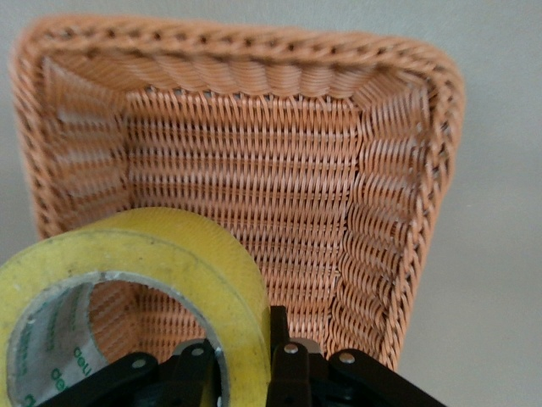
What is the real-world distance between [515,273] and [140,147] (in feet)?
1.051

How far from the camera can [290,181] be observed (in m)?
0.244

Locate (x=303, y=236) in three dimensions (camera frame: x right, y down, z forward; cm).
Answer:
(2.4, 2.6, 26.1)

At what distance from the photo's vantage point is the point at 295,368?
10.5 centimetres

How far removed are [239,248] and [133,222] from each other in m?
0.046

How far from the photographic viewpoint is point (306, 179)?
243 millimetres

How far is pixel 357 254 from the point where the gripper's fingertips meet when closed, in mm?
107

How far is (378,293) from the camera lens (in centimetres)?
22.2

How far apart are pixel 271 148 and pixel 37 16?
177mm

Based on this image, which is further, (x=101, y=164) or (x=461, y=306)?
(x=461, y=306)

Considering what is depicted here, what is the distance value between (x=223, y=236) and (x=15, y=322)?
75 mm

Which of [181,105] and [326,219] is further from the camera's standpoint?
[326,219]

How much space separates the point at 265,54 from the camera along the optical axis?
16.8 centimetres

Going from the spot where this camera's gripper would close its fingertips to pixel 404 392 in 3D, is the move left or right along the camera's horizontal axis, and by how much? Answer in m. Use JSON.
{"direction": "right", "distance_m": 0.048}

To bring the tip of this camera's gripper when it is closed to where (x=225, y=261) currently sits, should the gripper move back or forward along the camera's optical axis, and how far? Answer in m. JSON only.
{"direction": "back", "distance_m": 0.047}

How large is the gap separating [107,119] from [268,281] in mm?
173

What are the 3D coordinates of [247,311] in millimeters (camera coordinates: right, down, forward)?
(-9, 36, 110)

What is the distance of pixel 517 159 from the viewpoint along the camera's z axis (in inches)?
9.53

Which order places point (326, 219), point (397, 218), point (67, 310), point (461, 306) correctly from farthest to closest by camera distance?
point (461, 306), point (326, 219), point (397, 218), point (67, 310)

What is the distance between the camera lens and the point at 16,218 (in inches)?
10.27

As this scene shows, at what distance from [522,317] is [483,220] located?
0.351 ft

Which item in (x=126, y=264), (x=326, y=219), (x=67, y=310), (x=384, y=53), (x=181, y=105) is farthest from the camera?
(x=326, y=219)

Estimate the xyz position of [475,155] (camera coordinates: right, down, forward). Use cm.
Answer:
(15.0, -3.7, 24.1)

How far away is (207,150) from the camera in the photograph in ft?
0.785

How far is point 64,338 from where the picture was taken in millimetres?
140

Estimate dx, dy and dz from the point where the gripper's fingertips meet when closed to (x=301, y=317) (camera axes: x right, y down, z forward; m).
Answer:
(0.035, 0.039, 0.123)
